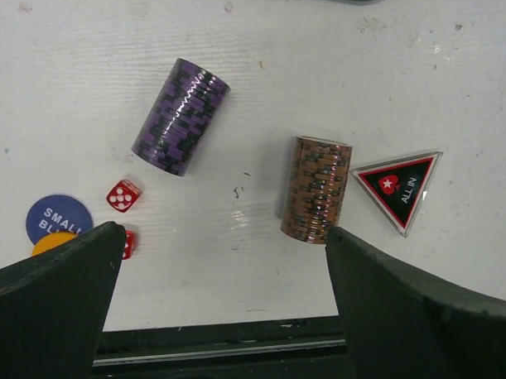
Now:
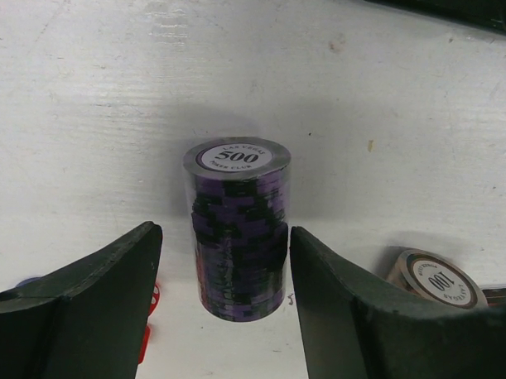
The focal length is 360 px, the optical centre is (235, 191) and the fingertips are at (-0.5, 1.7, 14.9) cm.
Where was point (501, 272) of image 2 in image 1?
[373, 150]
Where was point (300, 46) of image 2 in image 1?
[209, 11]
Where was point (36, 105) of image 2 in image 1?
[62, 59]
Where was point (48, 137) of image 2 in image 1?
[67, 80]
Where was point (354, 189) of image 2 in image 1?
[259, 96]
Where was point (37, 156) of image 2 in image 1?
[60, 94]
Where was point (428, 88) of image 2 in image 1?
[284, 27]
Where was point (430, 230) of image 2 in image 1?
[315, 121]
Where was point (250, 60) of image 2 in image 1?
[184, 21]
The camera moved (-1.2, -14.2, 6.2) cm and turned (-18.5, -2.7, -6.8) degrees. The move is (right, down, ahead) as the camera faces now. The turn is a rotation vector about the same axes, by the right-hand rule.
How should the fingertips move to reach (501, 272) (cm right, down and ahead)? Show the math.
Same point in image 1: (373, 150)
Lens distortion: small
Corrected for the turn = (373, 150) rotated by (18.5, 2.7, 6.8) degrees = (418, 42)
Shift in y = 42 - 272 = -230 px
Pixels from centre = 42 - 191 = -149 px
Depth = (focal length · move down - pixels from centre · move ahead) / shift = (360 · (-14.2) - (-149) · 6.2) / (-230) = (-5112 - (-923.8)) / (-230) = -4188.2 / (-230) = 18.2 cm
Right of the camera ≈ 13.7 cm
Down from the camera ≈ 4.2 cm
Offset = (right, down, depth) - fingertips = (13.7, 4.2, 18.2) - (-0.5, 1.7, 14.9) = (14.2, 2.5, 3.3) cm
Between the fingers? no
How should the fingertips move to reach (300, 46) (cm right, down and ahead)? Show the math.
Same point in image 1: (209, 11)
Lens distortion: small
Corrected for the turn = (209, 11) rotated by (18.5, 2.7, 6.8) degrees = (257, -171)
Shift in y = -171 - 46 = -217 px
Pixels from centre = -171 - 191 = -362 px
Depth = (focal length · move down - pixels from centre · move ahead) / shift = (360 · (-14.2) - (-362) · 6.2) / (-217) = (-5112 - (-2244.4)) / (-217) = -2867.6 / (-217) = 13.2 cm
Right of the camera = (x - centre x) · depth / focal length = (300 - 235) · 13.2 / 360 = 2.4 cm
Down from the camera = (y - centre y) · depth / focal length = (46 - 191) · 13.2 / 360 = -5.3 cm
Offset = (right, down, depth) - fingertips = (2.4, -5.3, 13.2) - (-0.5, 1.7, 14.9) = (2.9, -7.0, -1.7) cm
Between the fingers? no
